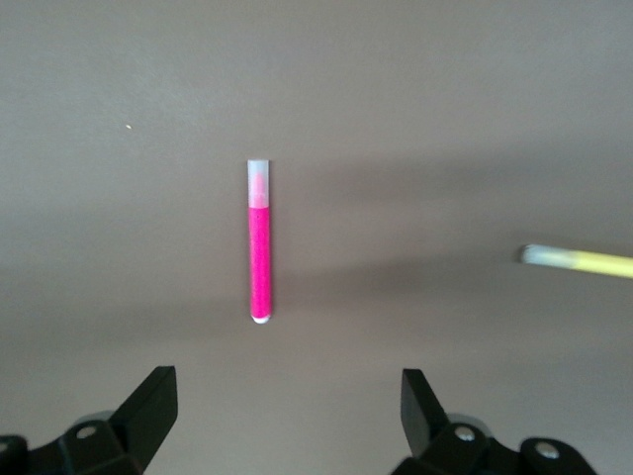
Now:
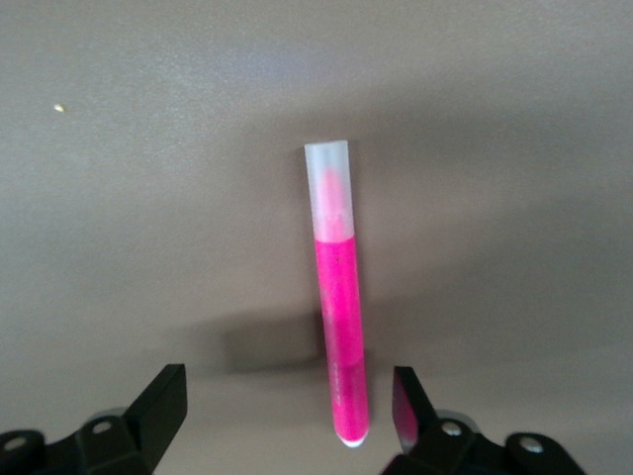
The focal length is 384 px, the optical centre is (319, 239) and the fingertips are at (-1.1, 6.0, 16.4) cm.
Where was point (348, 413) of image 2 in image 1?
[258, 299]
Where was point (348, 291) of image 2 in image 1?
[262, 234]
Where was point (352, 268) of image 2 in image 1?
[266, 224]
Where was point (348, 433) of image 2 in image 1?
[258, 313]
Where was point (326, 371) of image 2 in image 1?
[250, 279]
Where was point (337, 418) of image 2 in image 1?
[252, 305]
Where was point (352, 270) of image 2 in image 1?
[266, 225]
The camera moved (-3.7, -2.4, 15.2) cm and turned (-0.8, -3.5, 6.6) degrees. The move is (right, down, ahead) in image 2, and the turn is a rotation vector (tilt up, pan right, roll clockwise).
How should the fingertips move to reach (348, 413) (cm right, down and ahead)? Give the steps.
In image 1: (258, 299)
Lens distortion: small
With the camera's turn undone = (258, 299) rotated by (0.8, 3.5, -6.6) degrees = (289, 298)
Shift in y = 298 - 413 = -115 px
Pixels from centre = 298 - 239 = 59 px
Depth = (focal length * move down - pixels from centre * move ahead) / shift = (384 * (-2.4) - 59 * 15.2) / (-115) = (-921.6 - 896.8) / (-115) = -1818.4 / (-115) = 15.8 cm
Right of the camera = (x - centre x) * depth / focal length = (348 - 319) * 15.8 / 384 = 1.2 cm
Down from the camera = (y - centre y) * depth / focal length = (413 - 239) * 15.8 / 384 = 7.2 cm
Offset = (right, down, depth) - fingertips = (1.2, 7.2, 15.8) - (-1.1, 6.0, 16.4) = (2.3, 1.2, -0.6) cm
Between the fingers? maybe
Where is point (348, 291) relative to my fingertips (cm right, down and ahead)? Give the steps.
In image 1: (262, 234)
Lens distortion: small
With the camera's turn undone = (262, 234) rotated by (0.8, 3.5, -6.6) degrees = (285, 234)
Shift in x = 285 - 348 = -63 px
Pixels from centre = 285 - 319 = -34 px
Depth = (focal length * move right - pixels from centre * move ahead) / shift = (384 * (-3.7) - (-34) * 15.2) / (-63) = (-1420.8 - (-516.8)) / (-63) = -904 / (-63) = 14.3 cm
Right of the camera = (x - centre x) * depth / focal length = (348 - 319) * 14.3 / 384 = 1.1 cm
Down from the camera = (y - centre y) * depth / focal length = (291 - 239) * 14.3 / 384 = 1.9 cm
Offset = (right, down, depth) - fingertips = (1.1, 1.9, 14.3) - (-1.1, 6.0, 16.4) = (2.2, -4.1, -2.1) cm
Between the fingers? no
